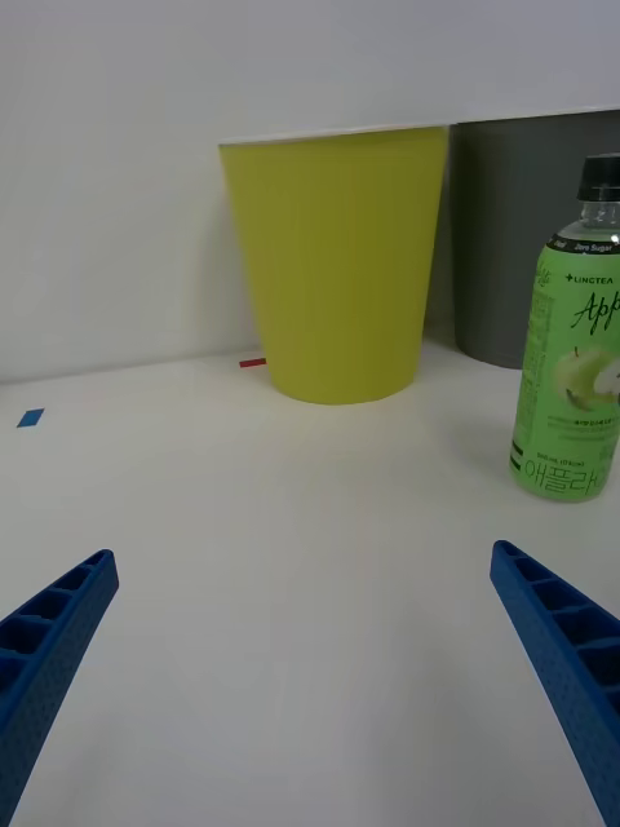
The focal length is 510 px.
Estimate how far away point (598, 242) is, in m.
0.26
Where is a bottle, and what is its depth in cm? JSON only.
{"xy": [572, 337], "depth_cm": 28.4}
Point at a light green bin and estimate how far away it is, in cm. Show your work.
Position in the image: (337, 260)
Edge pixels: (333, 136), (358, 402)
Size in the image = √((358 - 333)² + (402 - 136)²) = 267 px
Real size ≈ 22.5 cm
Depth = focal length × real size / size in the image = 510 × 22.5 / 267 = 43.0 cm
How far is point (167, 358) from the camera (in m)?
0.61
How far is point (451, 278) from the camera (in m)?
0.62
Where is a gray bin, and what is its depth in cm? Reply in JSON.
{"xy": [530, 238], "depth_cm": 44.7}
